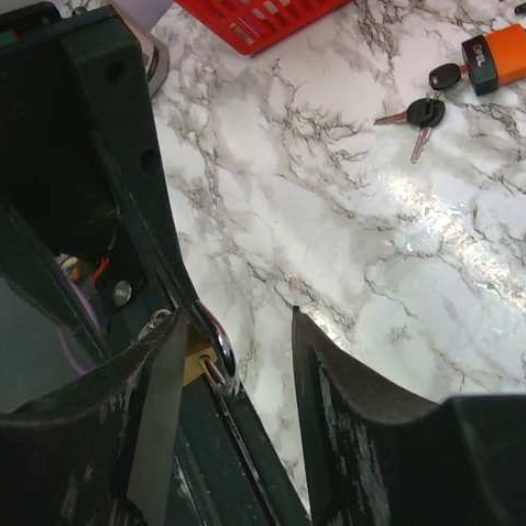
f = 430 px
1. Find the left/right offset of the key @ (x=425, y=129) relative to the tips of the gripper.
right 0.149 m
2. What's the range from the camera to the key @ (x=425, y=129)?
0.359 m
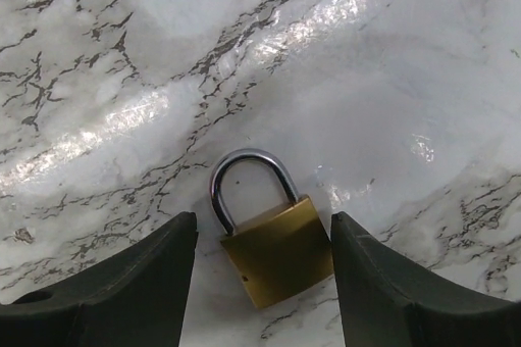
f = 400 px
3. Find the left/right offset of the small brass padlock @ (x=279, y=251) relative to the tips of the gripper.
right 0.007 m
4. What's the range from the camera to the small brass padlock @ (x=279, y=251)?
0.151 m
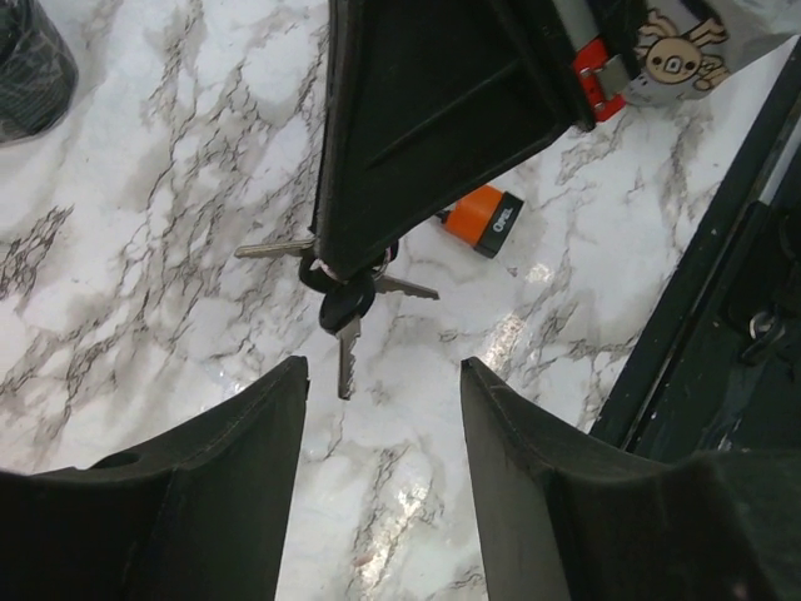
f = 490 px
5. Find the left/right offset of the small silver key @ (x=298, y=247) relative to the tips of the gripper.
left 0.028 m
6. What's the range from the camera to the orange-and-black padlock @ (x=482, y=218)?
0.337 m
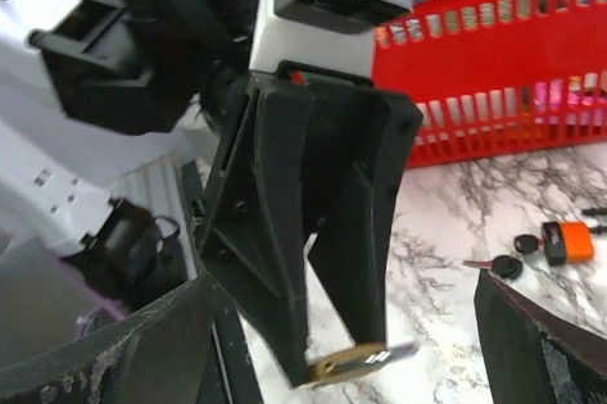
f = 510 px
7. Find the left/right offset of the orange-and-black padlock @ (x=567, y=243) relative to the tips of the gripper.
right 0.203 m
8. What's the range from the camera to the orange-and-black padlock @ (x=567, y=243)?
0.481 m
